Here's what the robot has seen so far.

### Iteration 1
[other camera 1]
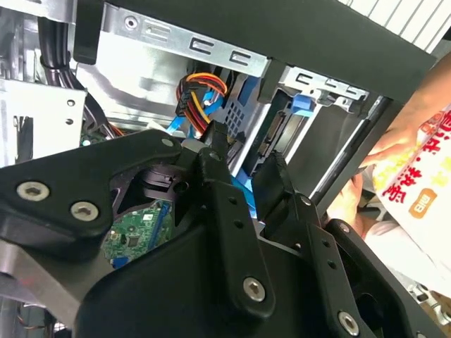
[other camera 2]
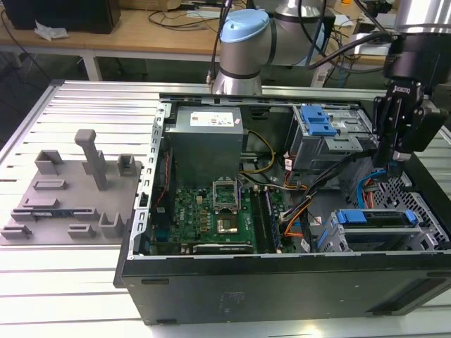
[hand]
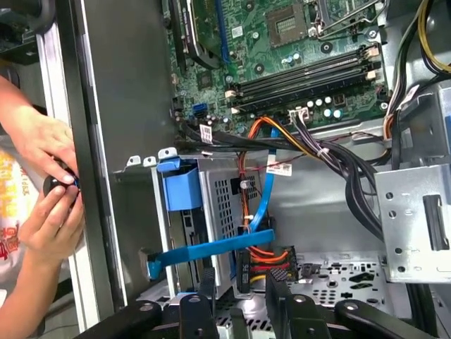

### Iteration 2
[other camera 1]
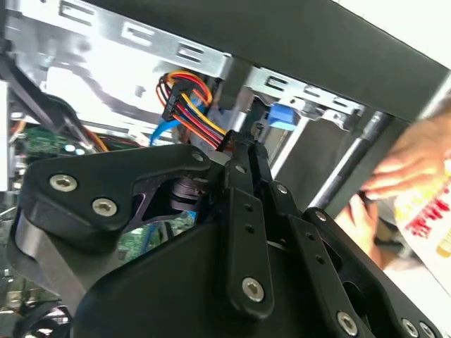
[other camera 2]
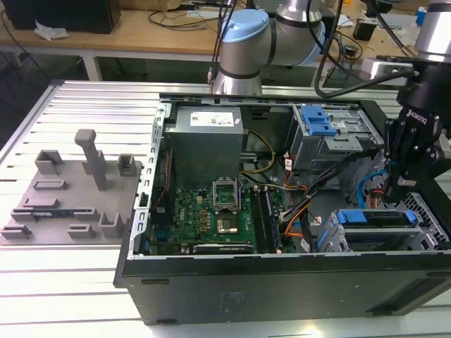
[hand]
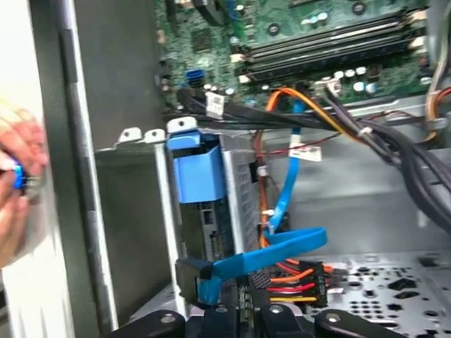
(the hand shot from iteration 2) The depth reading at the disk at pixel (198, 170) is 18.0 cm.
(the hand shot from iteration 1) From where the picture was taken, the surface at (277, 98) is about 29.0 cm away.
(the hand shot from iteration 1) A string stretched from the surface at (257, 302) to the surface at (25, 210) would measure 65.9 cm.
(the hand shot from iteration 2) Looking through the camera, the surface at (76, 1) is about 19.2 cm away.
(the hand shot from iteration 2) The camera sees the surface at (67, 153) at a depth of 18.5 cm.
